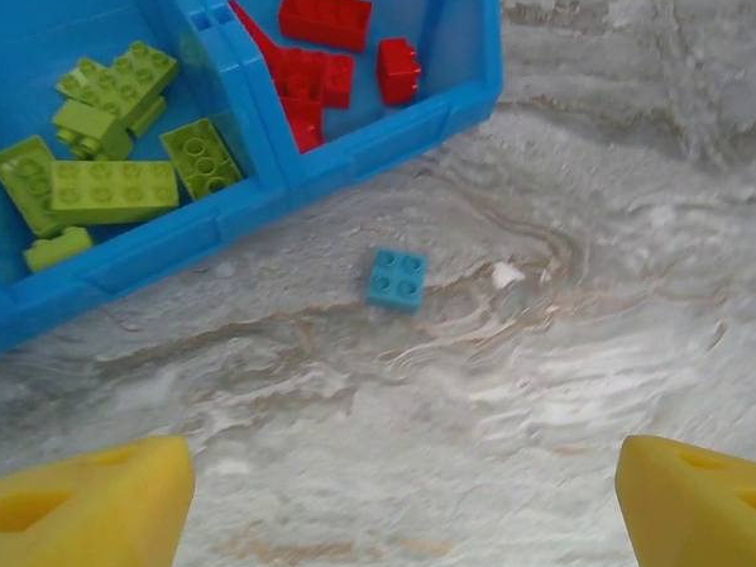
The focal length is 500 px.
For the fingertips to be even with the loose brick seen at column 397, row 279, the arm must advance 20 cm.
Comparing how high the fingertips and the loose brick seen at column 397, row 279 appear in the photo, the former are lower.
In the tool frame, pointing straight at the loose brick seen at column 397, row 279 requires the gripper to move down.
